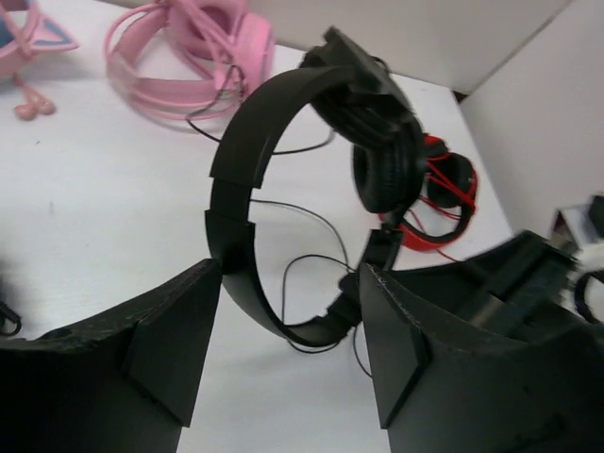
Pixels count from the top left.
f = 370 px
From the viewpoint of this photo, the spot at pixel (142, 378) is 8.3 cm away.
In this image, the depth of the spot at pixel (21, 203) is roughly 36.0 cm.
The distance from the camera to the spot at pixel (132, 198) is 41.0 cm.
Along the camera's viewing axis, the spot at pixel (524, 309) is 18.3 cm out.
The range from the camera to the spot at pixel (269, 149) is 13.1 cm.
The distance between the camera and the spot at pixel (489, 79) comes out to 78.8 cm.
